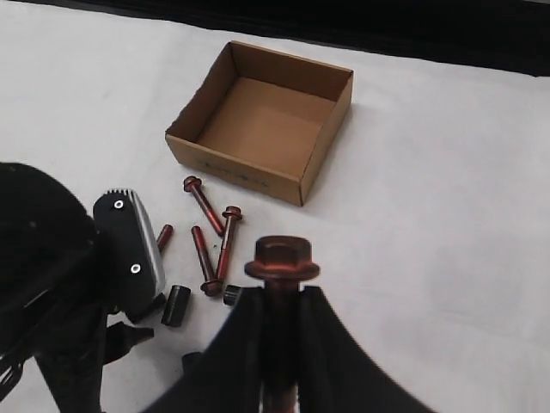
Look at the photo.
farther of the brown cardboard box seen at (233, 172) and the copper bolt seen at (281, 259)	brown cardboard box
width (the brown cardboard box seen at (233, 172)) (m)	0.16
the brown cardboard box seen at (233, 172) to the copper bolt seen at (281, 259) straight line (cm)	32
